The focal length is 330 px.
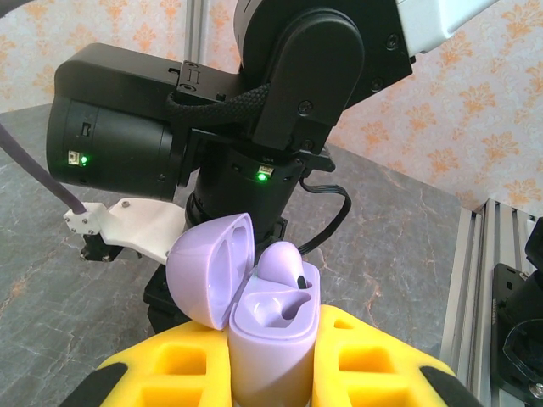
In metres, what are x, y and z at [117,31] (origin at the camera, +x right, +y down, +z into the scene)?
(-0.295, -0.339, 0.650)

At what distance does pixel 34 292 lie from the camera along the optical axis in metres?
0.298

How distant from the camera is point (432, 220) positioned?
529 millimetres

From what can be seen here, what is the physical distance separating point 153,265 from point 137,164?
216 mm

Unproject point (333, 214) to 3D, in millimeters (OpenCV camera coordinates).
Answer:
(96, 14, 488)

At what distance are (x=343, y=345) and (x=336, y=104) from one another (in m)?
0.099

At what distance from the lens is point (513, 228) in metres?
0.558

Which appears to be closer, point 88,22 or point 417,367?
point 417,367

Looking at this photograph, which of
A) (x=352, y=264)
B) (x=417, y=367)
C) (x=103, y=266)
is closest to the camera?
(x=417, y=367)

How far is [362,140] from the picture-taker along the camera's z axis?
70.9 cm

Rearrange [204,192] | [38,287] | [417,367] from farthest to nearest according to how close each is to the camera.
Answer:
[38,287] > [204,192] > [417,367]

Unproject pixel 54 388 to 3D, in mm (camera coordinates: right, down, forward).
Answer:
(-155, 135, 241)

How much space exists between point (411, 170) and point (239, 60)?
46.3 centimetres

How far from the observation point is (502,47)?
527 millimetres

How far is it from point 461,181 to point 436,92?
177mm

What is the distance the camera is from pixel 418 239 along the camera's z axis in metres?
0.478

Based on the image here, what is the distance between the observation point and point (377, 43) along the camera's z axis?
13.6cm

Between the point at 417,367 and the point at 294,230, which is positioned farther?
the point at 294,230

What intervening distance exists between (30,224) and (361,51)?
385 millimetres

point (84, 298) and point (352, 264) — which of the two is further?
point (352, 264)

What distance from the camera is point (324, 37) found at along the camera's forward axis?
0.119 metres

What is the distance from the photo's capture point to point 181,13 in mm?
760

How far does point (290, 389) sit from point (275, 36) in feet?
0.399
